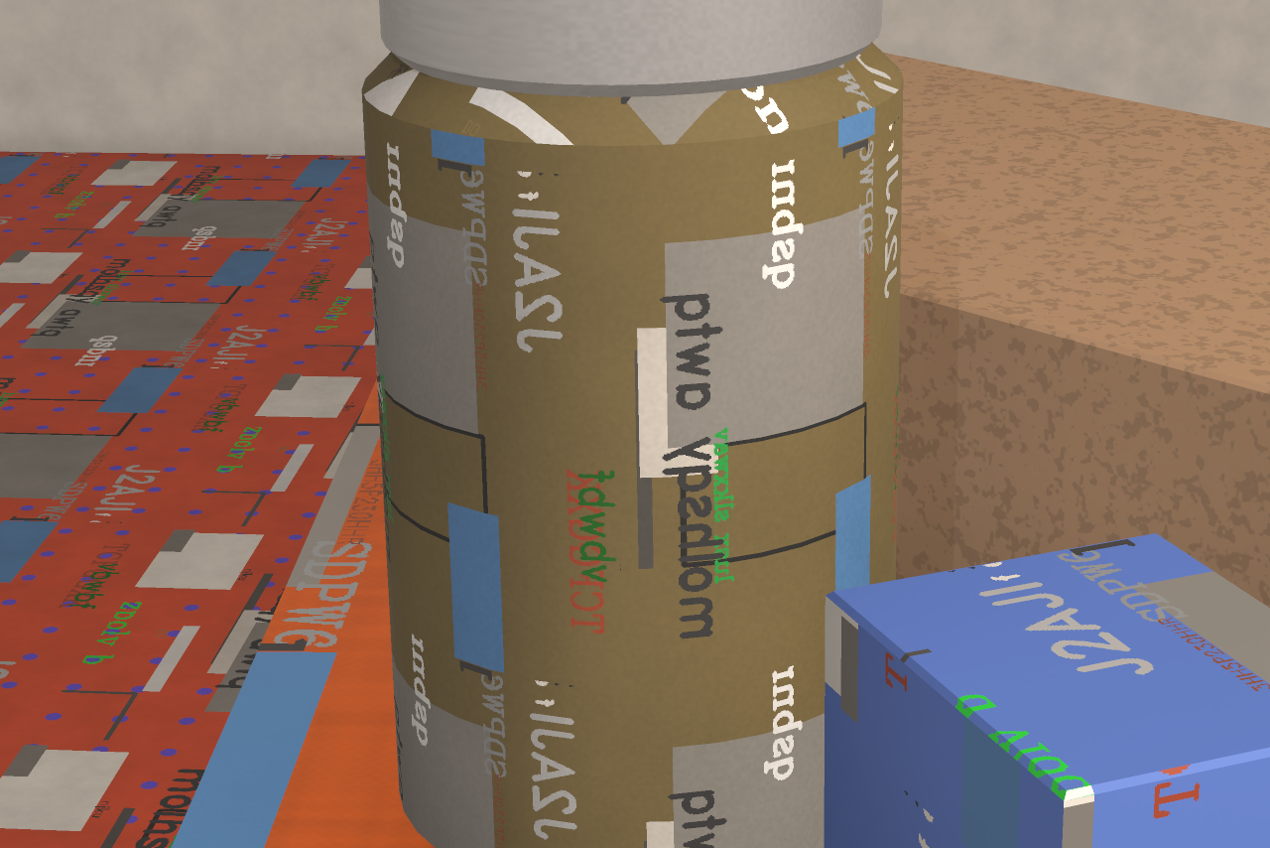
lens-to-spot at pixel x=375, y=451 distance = 22 inches
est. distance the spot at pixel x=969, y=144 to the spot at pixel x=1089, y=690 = 9 inches
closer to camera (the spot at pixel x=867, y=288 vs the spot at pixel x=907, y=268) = the spot at pixel x=867, y=288
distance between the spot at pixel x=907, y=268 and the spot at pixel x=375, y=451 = 6 inches
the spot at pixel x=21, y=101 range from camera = 136 inches
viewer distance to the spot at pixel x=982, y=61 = 130 inches
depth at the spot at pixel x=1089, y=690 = 13 inches
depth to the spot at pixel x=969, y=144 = 21 inches
